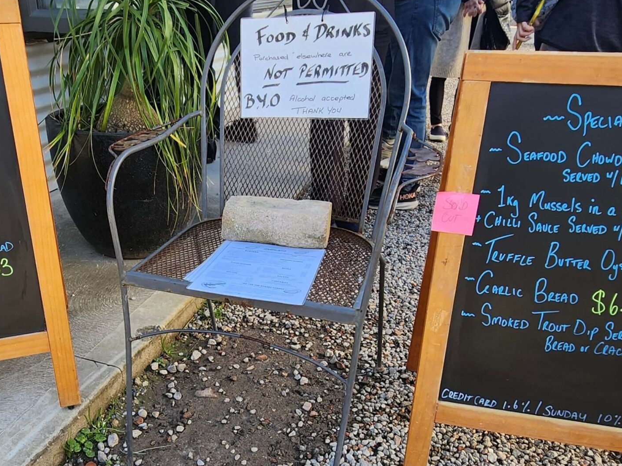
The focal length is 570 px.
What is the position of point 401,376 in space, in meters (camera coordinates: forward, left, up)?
(2.11, -0.32, -0.53)

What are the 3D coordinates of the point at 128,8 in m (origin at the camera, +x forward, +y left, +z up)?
(2.22, 0.71, 0.86)

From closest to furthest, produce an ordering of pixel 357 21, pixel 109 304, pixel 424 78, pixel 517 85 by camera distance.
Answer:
1. pixel 517 85
2. pixel 357 21
3. pixel 109 304
4. pixel 424 78

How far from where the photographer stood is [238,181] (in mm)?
2144

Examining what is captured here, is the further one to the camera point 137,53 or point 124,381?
point 137,53

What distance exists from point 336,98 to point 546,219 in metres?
0.70

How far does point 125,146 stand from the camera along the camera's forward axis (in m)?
1.74

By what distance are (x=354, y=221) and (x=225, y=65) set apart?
713 mm

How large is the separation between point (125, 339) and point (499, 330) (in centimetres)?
103

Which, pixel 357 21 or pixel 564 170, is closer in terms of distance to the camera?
pixel 564 170

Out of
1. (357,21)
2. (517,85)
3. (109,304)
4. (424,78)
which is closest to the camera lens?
(517,85)

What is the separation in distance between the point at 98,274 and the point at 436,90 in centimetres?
334

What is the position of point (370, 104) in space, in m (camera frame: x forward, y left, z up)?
(1.89, -0.18, 0.40)

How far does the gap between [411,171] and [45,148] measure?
82.5 inches

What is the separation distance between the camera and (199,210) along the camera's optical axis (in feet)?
8.38

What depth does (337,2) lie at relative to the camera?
2285 millimetres

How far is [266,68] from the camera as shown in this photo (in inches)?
71.8

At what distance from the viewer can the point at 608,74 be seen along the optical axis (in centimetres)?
134

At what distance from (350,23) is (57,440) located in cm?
148

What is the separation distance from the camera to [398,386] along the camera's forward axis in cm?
206

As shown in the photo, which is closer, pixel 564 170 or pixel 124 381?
pixel 564 170

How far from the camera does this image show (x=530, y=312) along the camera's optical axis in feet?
5.01

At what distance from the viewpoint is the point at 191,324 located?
2.32m
